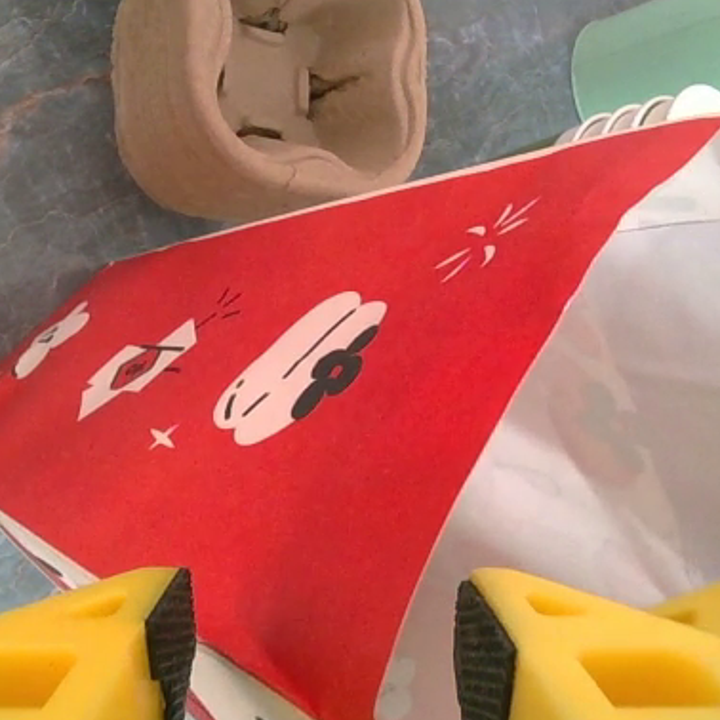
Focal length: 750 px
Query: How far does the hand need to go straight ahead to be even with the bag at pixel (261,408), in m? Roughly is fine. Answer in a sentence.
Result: Counting only the direction the gripper points, the bag at pixel (261,408) is ahead of the jaw tips by 0.05 m.
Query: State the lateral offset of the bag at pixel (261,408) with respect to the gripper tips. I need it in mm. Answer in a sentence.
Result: For the fingers to line up with the bag at pixel (261,408), the hand should shift 12 mm left.
